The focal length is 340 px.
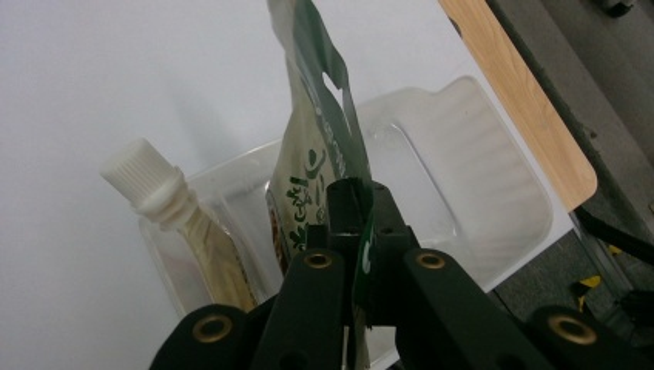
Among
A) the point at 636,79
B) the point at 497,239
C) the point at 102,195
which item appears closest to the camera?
the point at 102,195

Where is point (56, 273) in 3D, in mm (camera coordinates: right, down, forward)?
(-184, 61, 226)

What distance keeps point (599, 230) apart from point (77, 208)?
4.376 ft

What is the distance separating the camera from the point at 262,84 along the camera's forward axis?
0.971 feet

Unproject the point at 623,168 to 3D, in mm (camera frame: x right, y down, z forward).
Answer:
(1079, -57, 1206)

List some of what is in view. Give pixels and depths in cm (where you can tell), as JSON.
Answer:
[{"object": "clear plastic tub", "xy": [477, 168]}, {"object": "white screw cap", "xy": [142, 174], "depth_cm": 10.0}]

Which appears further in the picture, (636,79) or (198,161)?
(636,79)

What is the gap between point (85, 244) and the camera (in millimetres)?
234

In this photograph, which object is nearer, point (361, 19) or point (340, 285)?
point (340, 285)

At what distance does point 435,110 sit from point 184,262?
22.9 cm

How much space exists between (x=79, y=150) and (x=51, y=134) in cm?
2.2

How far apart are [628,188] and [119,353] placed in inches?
61.35

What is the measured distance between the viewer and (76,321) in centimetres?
22.2

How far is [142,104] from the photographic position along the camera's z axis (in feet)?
0.878

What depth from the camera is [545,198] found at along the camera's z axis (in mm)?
227

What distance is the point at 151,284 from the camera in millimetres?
238

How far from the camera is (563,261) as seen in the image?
107.6 centimetres

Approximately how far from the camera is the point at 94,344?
22.1cm
